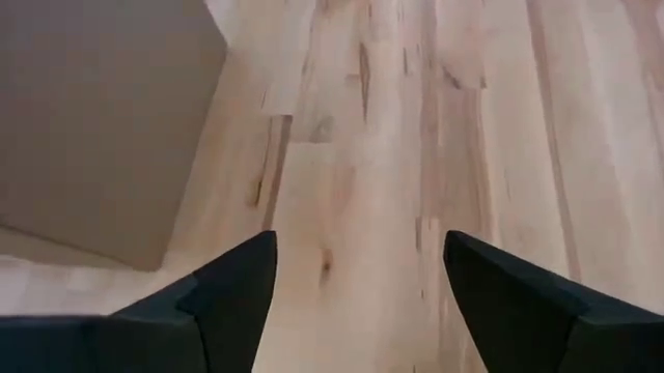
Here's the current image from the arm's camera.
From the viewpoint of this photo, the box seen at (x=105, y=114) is 20.6 cm away.
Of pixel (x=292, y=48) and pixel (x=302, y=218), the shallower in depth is pixel (x=302, y=218).
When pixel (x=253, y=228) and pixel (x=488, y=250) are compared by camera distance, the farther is pixel (x=253, y=228).
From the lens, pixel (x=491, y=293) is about 8.1 cm away.
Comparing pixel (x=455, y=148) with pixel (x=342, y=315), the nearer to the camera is pixel (x=342, y=315).
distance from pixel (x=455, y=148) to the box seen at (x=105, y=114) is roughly 25.9 cm
